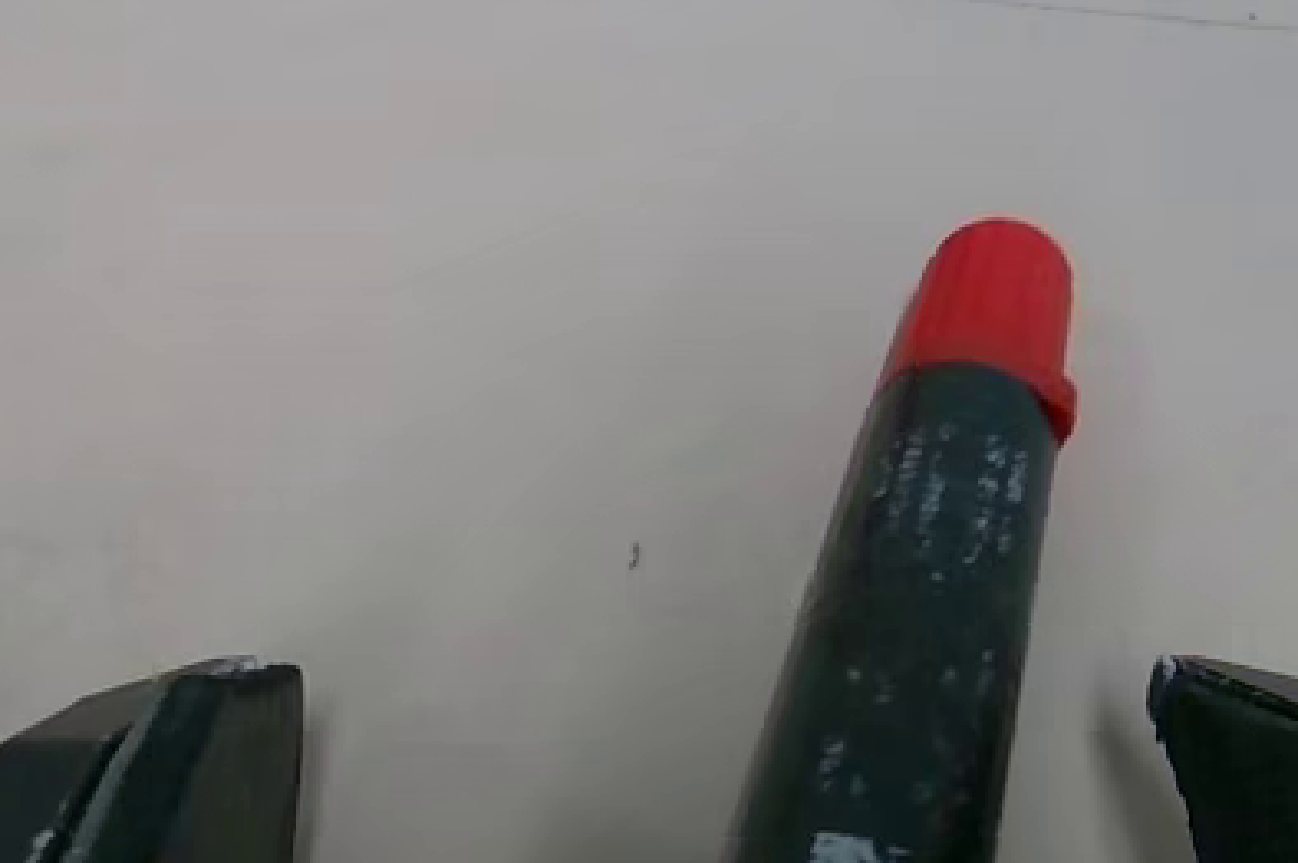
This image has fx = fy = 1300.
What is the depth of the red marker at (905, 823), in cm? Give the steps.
True size ≈ 1.7 cm
Opposite edges: (748, 776), (994, 851)
Apparent size = √((994 - 748)² + (851 - 776)²) = 257 px
Distance from the camera = focal length · true size / apparent size = 1300 · 1.7 / 257 = 8.6 cm
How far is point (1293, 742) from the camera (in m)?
0.08
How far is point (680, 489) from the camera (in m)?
0.14
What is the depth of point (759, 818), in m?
0.08
